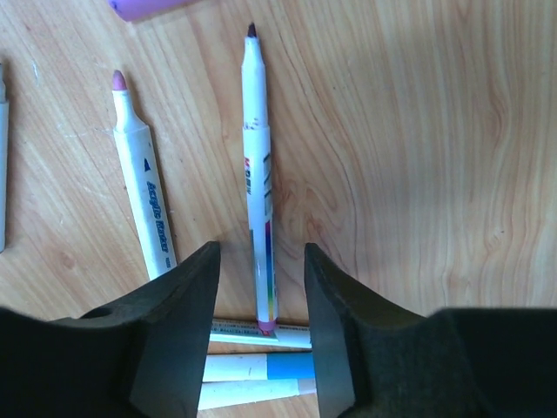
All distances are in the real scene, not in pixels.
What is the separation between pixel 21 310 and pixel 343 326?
174 millimetres

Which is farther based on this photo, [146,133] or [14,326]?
[146,133]

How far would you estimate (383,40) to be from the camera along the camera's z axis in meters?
0.12

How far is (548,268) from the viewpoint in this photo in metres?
0.17

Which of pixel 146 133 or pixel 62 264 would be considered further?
pixel 62 264

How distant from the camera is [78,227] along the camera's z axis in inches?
5.75

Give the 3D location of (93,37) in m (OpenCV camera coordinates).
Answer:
(-0.061, -0.057, 0.112)

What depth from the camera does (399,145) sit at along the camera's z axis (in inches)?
5.26

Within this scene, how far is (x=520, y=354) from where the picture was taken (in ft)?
0.10

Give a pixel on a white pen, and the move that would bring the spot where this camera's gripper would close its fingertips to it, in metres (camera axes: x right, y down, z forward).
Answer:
[255,131], offset (-0.001, -0.047, -0.027)

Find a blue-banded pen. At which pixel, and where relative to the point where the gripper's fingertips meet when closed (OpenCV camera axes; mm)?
(278, 366), offset (8, 66, 32)

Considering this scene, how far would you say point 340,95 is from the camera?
124 mm

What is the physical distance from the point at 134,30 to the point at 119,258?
0.314 feet

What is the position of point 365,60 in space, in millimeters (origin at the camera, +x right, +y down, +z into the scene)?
(32, -51, 118)

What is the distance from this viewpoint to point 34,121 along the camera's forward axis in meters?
0.12

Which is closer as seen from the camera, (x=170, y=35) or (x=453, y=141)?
(x=170, y=35)

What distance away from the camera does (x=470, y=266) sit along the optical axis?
16.4 centimetres
